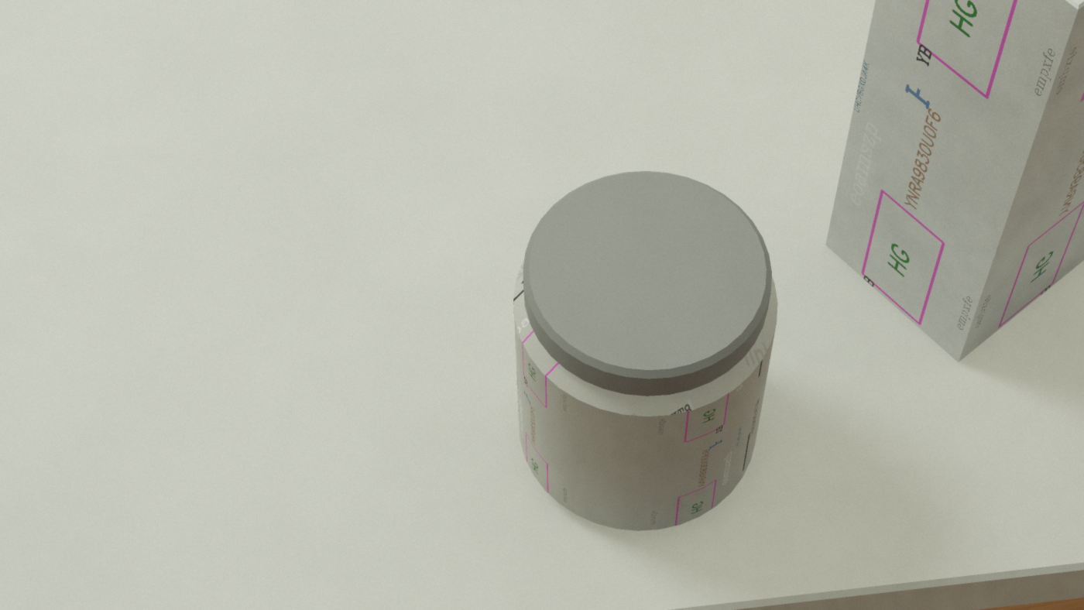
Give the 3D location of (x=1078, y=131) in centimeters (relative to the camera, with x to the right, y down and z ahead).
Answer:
(17.9, -5.8, 63.3)

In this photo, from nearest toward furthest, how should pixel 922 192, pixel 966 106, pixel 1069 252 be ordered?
1. pixel 966 106
2. pixel 922 192
3. pixel 1069 252

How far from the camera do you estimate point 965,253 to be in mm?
677

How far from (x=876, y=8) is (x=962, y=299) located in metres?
0.123

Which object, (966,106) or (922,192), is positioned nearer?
(966,106)

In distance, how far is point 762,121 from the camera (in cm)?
78.8

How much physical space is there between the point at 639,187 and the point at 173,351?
0.207m

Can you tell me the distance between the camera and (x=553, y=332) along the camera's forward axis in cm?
60.6

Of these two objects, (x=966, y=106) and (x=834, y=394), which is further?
(x=834, y=394)

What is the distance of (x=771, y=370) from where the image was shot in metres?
0.724

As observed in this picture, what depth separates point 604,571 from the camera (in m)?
0.680

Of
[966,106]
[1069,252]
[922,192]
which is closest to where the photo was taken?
[966,106]

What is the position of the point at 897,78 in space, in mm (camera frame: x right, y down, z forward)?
(121, -77, 648)

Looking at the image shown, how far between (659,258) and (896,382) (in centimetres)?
14.6

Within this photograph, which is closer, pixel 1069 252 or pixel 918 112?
pixel 918 112

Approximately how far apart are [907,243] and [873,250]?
0.080 ft

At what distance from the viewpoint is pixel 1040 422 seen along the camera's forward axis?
27.99 inches

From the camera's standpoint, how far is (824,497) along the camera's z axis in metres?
0.695

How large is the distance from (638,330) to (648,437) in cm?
4.0

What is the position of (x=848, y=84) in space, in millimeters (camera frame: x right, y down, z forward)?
(128, -92, 798)

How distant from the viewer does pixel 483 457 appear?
0.706 m

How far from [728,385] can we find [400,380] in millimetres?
157

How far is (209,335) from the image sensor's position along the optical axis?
2.413 feet
